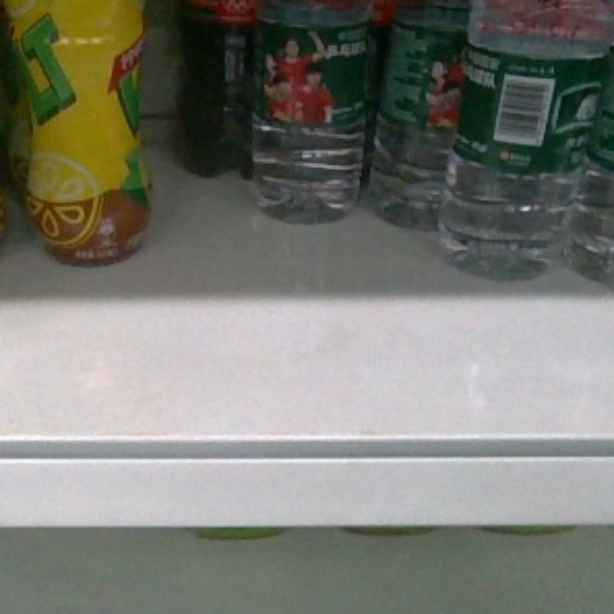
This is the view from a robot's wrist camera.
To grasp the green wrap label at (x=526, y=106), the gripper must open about 6 cm.
